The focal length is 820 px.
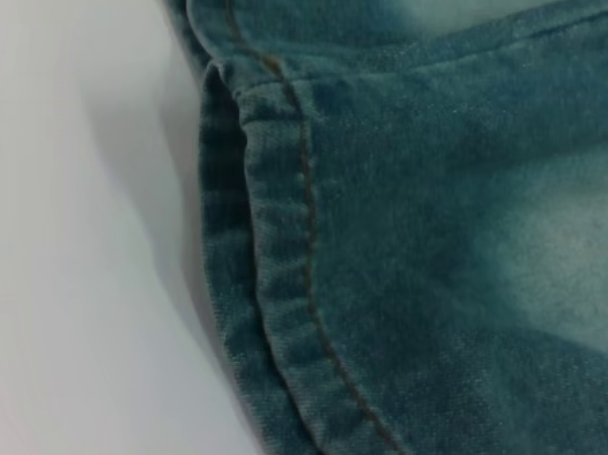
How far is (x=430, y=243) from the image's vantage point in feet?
0.77

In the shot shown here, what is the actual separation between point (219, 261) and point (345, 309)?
35 millimetres

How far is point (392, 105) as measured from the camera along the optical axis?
227 millimetres

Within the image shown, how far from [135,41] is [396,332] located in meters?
0.11

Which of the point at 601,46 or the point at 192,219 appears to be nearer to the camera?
the point at 192,219

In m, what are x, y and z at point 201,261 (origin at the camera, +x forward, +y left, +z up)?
(0.213, 0.026, -0.009)

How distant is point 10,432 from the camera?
17.6 centimetres

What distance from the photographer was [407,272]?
0.750 ft

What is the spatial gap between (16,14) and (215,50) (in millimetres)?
53

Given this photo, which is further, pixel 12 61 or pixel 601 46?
pixel 601 46

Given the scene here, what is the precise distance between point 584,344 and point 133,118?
0.15m

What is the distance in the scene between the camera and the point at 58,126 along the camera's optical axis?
213 mm

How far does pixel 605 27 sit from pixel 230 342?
6.88 inches

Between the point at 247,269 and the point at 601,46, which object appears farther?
the point at 601,46

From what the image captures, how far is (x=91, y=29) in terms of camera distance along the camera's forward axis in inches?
9.10

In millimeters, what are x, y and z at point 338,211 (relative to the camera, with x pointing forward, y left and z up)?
(216, -9, 4)

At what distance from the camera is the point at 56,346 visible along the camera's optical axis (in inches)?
7.38

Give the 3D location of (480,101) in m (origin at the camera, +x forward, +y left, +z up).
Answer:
(0.245, -0.053, 0.038)

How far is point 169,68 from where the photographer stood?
23.6 centimetres

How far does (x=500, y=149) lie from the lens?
252mm

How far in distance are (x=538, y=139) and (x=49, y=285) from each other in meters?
0.15
